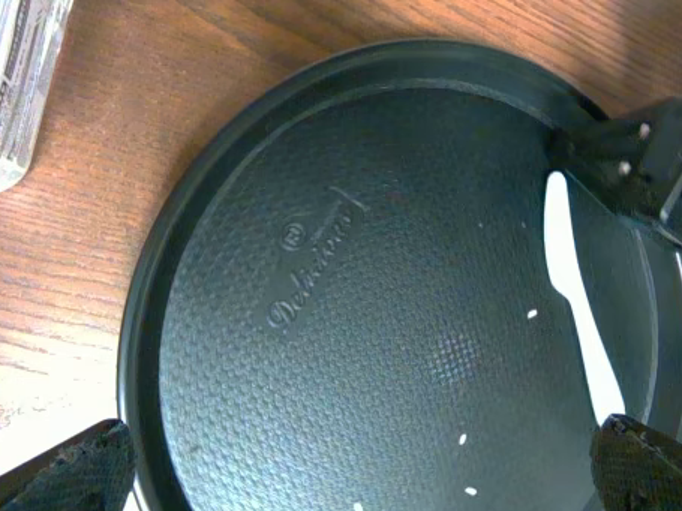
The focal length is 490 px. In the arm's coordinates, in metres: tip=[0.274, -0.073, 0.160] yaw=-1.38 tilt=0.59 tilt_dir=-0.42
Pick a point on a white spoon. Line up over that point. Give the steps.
White spoon: at (559, 233)
Spot straight below the gripper: (249, 342)
Gap right in the picture: about 0.192 m
Gap up in the picture: about 0.063 m
Picture right, in the arm's axes = (cos(yaw), sin(yaw)) = (cos(-1.38), sin(-1.38)) = (0.190, -0.982)
Picture up, in the arm's axes = (-sin(yaw), cos(yaw)) = (0.982, 0.190)
Move = gap right * picture right + gap up * picture up = 0.192 * (0.190, -0.982) + 0.063 * (0.982, 0.190) = (0.098, -0.177) m
Target = tip + move = (0.274, -0.073) + (0.098, -0.177) = (0.372, -0.250) m
Distance to move = sqrt(0.098^2 + (-0.177)^2) = 0.202 m
Lined up to begin with (within 0.02 m)? 0.202 >= 0.02, so no
